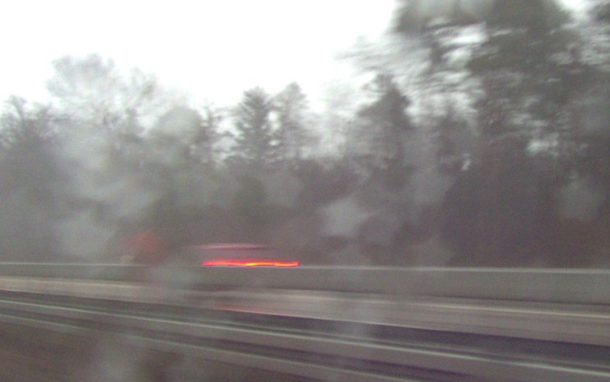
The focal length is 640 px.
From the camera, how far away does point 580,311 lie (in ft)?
11.2

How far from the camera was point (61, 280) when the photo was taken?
28.2 ft

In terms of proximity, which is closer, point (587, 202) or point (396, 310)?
point (396, 310)

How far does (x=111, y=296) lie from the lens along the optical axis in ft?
24.5

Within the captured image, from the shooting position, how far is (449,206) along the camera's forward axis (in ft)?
13.7

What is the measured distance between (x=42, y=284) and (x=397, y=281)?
6.56 meters

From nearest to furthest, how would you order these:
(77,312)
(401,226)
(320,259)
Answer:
(401,226), (320,259), (77,312)

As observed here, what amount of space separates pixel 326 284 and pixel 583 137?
38.3 m

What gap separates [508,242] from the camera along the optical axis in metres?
3.67

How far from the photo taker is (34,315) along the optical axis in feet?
28.4

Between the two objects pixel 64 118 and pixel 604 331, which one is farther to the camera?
pixel 64 118

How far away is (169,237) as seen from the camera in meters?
56.7

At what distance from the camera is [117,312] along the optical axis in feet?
26.4

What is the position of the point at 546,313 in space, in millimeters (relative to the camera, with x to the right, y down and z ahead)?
(1411, 691, 3556)

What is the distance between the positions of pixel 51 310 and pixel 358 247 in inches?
199

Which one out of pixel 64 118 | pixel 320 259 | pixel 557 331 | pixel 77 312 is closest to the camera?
pixel 557 331

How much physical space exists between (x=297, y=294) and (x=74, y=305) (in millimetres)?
4724

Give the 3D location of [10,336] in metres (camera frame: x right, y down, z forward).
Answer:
(-4.64, 2.27, 10.76)

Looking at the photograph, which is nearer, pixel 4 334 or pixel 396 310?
pixel 396 310

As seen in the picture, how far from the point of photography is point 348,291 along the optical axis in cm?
468

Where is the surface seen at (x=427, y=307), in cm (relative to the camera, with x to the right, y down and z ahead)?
(82, 75, 416)

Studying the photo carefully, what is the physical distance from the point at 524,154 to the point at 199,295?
2823 centimetres

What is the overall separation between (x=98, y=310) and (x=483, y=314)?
5.86 meters
